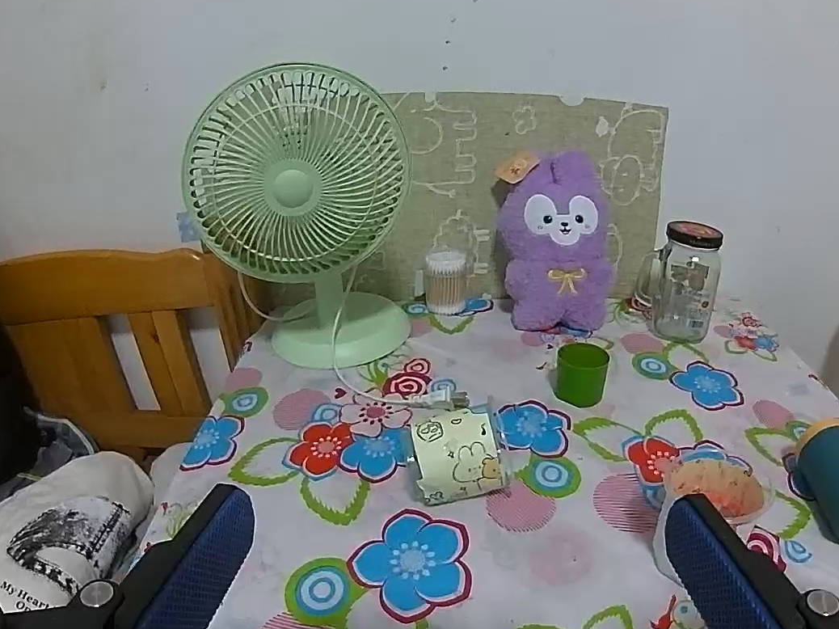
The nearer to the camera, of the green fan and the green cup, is the green fan.
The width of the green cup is 50 mm.
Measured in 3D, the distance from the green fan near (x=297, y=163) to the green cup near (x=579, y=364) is 332 mm.
